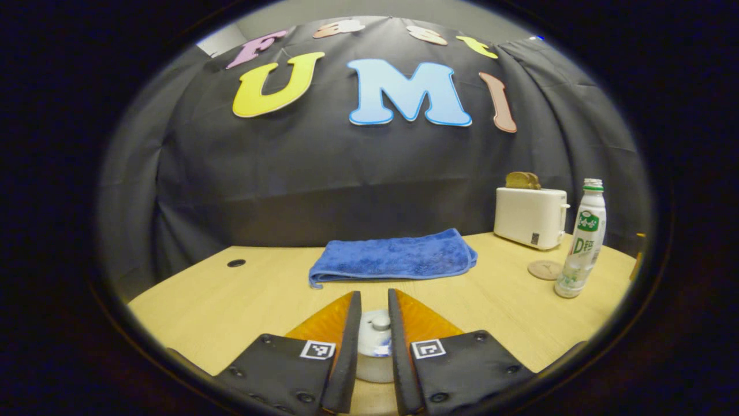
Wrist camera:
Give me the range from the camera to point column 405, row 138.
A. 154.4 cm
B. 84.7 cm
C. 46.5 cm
C
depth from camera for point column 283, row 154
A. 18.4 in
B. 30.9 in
A
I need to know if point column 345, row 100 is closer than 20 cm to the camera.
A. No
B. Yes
A
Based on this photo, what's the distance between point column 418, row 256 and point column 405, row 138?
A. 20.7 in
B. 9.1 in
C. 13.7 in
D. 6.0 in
C
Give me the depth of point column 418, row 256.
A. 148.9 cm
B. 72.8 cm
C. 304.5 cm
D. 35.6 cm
D
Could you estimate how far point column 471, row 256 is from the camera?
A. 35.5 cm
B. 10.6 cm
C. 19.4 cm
A
